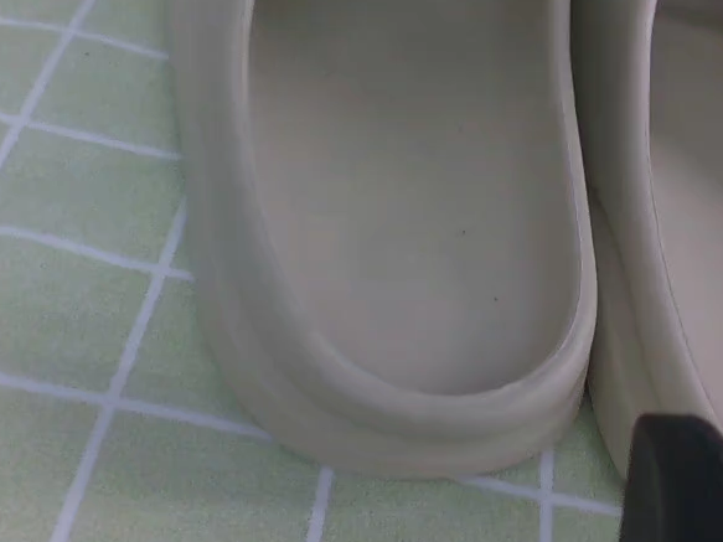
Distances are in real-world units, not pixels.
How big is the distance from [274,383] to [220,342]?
0.79 inches

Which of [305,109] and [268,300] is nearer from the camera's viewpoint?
[268,300]

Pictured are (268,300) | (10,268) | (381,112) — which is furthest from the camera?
(381,112)

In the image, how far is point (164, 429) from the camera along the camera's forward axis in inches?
9.44

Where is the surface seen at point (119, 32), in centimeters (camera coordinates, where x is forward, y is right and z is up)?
(32.4, -7.0, 6.9)

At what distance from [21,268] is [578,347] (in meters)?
0.13

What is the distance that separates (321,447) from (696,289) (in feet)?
0.33

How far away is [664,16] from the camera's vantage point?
0.35 m

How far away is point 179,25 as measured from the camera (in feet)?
1.01

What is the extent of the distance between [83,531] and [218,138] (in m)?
0.09

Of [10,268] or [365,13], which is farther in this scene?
[365,13]

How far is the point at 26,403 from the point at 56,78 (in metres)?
0.11

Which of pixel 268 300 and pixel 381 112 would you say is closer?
pixel 268 300

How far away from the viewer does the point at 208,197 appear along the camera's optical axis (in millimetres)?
256

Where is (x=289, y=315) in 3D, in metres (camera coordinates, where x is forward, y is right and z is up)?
(0.227, -0.015, -0.009)

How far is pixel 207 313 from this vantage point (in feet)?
0.83

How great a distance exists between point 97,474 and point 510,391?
0.281 ft

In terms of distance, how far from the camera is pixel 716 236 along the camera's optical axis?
0.29 m

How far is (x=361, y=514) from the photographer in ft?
0.77

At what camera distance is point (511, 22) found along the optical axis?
302mm

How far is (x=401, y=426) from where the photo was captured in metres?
0.23

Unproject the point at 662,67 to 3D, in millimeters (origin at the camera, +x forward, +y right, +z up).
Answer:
(336, 91, 62)

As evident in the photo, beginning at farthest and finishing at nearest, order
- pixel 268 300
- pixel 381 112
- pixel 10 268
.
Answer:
pixel 381 112, pixel 10 268, pixel 268 300
